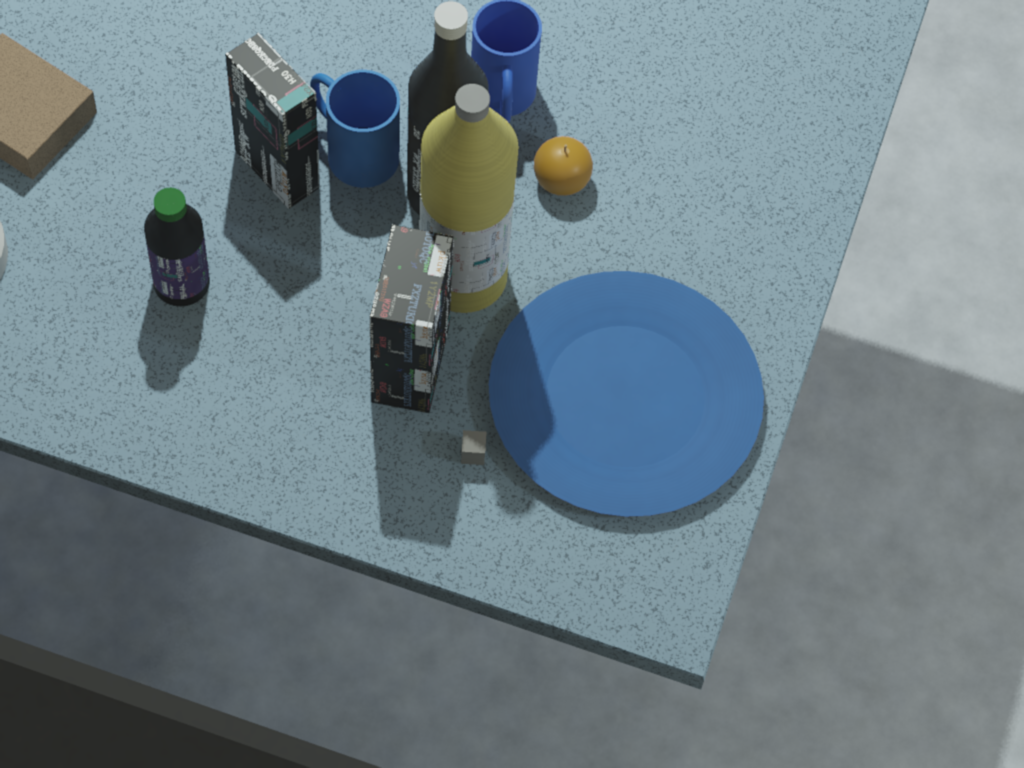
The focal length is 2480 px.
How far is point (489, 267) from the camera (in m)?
2.370
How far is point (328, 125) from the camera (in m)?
2.437
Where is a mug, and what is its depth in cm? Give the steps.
Position in the image: (360, 126)
Endpoints: (353, 70), (363, 187)
Apparent span = sqrt((363 - 353)**2 + (187 - 70)**2) = 117 px
Real span ~ 12.0 cm
Depth = focal length * real span / apparent span = 2480 * 12.0 / 117 = 254.4 cm
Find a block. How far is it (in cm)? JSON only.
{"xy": [473, 447], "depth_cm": 233.9}
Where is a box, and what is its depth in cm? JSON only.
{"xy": [37, 108], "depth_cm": 247.6}
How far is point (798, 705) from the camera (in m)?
2.917
